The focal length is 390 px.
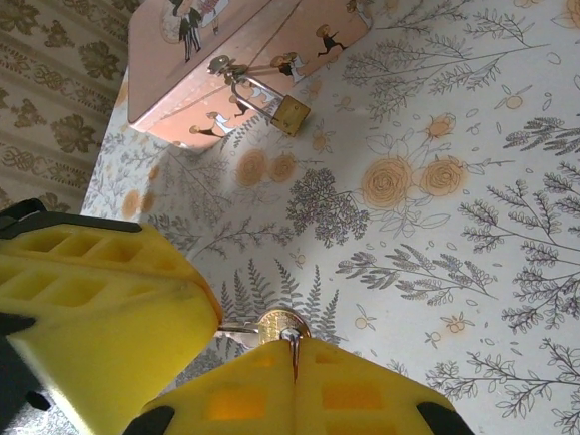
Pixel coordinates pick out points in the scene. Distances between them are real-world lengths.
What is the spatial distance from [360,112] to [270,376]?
280mm

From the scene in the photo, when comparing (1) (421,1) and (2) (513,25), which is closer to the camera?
(2) (513,25)

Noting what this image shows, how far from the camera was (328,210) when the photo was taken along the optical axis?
31.6 cm

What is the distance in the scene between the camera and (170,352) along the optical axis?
11.6 centimetres

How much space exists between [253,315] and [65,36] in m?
0.585

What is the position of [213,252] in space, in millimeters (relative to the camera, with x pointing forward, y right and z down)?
(385, -75, 34)

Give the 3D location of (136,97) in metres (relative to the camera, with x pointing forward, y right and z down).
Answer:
(0.385, -0.153, -0.119)

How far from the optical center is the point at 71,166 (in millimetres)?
647

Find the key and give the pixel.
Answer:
(284, 325)

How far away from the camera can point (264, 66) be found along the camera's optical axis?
0.344 m

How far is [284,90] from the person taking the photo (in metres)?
0.376

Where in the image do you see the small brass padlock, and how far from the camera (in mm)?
(288, 115), 342 mm

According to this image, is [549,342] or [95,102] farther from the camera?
[95,102]

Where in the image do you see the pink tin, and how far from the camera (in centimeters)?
[237, 42], 31.5 centimeters

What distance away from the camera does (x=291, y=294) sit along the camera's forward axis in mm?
317

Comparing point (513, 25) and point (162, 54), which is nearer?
point (513, 25)

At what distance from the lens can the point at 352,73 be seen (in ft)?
1.104

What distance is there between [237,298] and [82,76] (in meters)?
0.529

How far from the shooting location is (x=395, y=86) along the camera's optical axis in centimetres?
30.7

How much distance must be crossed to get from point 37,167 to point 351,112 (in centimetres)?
53.2
